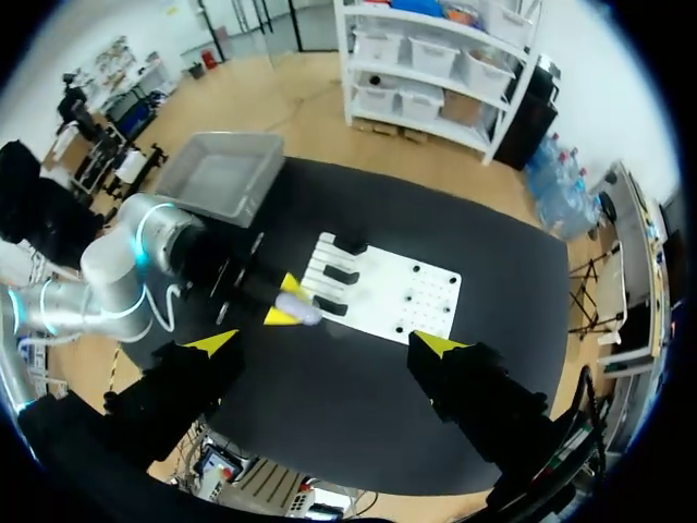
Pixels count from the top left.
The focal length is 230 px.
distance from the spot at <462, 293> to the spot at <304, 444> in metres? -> 0.422 m
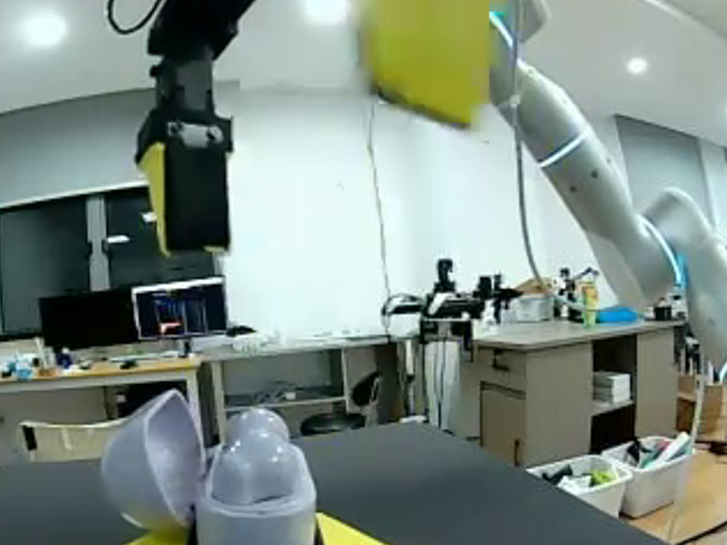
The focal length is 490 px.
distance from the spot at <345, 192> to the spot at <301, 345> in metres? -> 1.089 m
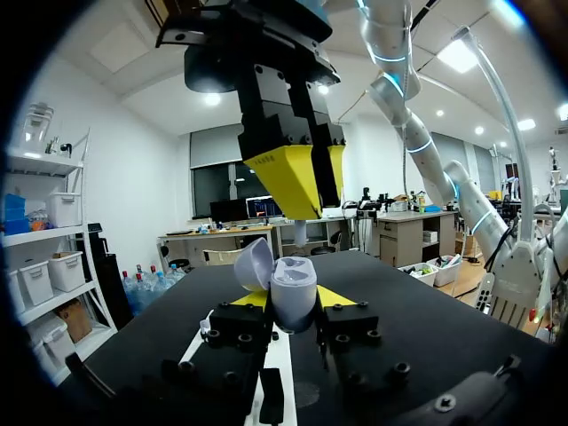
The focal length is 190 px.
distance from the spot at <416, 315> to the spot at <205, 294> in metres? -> 0.482 m
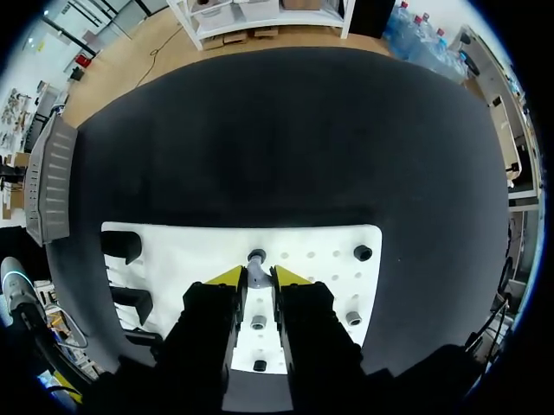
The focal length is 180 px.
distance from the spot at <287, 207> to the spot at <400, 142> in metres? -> 0.122 m
